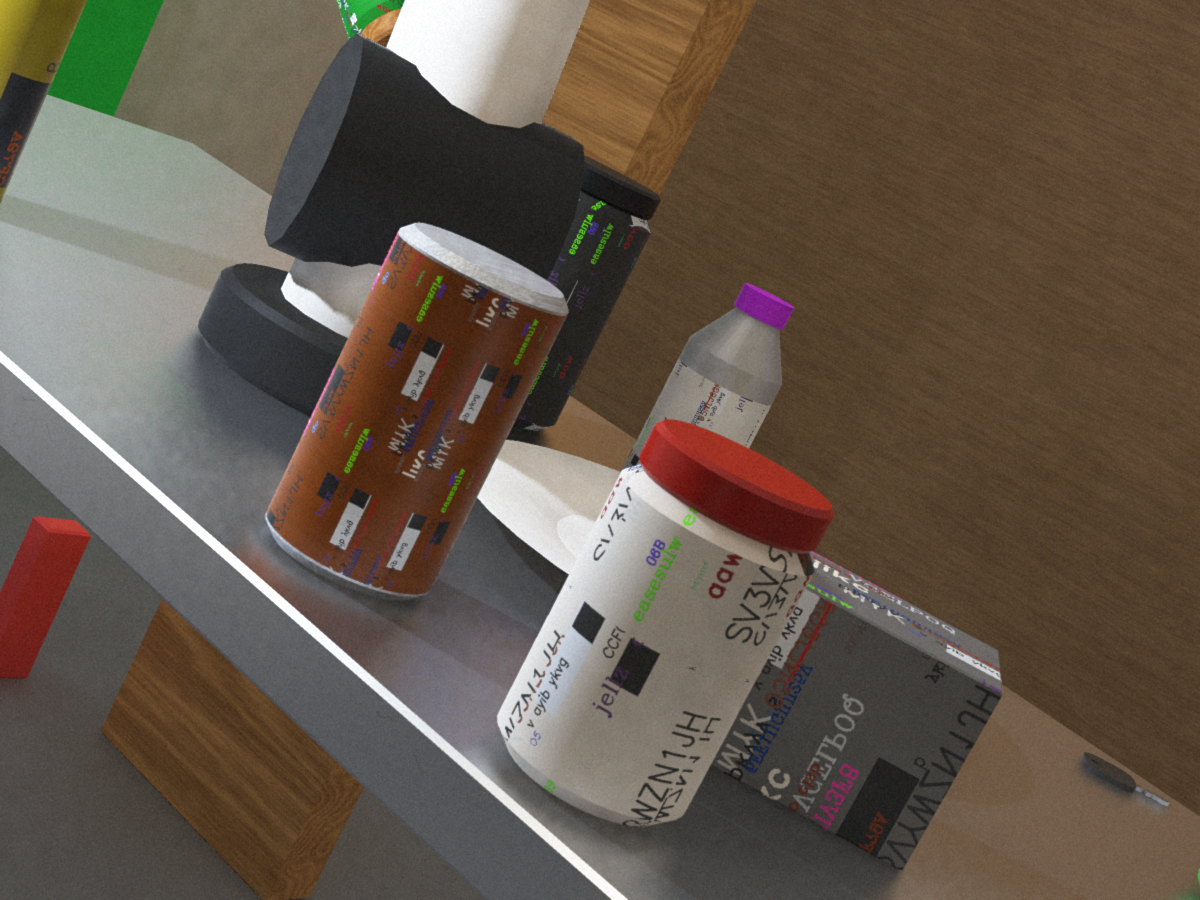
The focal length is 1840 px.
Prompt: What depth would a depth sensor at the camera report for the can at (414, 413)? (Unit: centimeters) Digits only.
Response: 62.7

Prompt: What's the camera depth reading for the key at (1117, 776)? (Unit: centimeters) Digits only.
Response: 91.2

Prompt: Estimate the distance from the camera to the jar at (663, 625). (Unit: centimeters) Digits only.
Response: 53.9

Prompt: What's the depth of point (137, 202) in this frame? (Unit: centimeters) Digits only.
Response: 111.3

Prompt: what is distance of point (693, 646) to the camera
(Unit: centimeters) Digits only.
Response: 54.0

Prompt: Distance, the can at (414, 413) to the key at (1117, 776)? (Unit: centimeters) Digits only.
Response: 46.2

